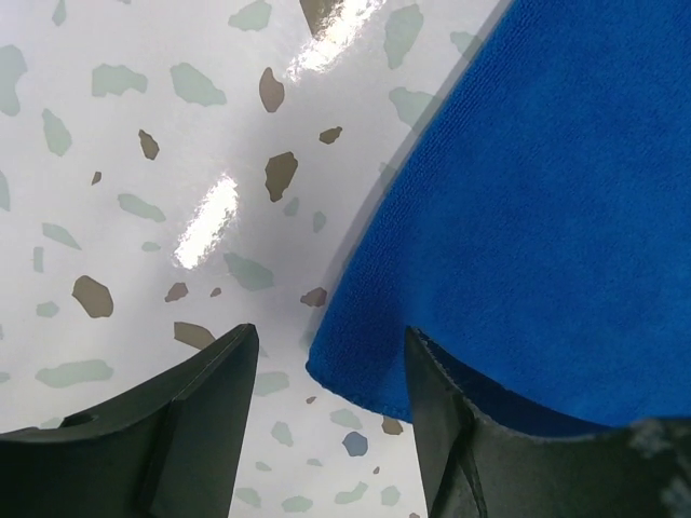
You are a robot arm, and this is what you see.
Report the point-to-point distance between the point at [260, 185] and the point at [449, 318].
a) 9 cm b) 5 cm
a)
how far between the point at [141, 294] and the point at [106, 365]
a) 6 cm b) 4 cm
b)
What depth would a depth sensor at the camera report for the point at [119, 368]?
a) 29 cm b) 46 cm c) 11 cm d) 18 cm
d)
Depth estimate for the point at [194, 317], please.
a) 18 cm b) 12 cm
a)
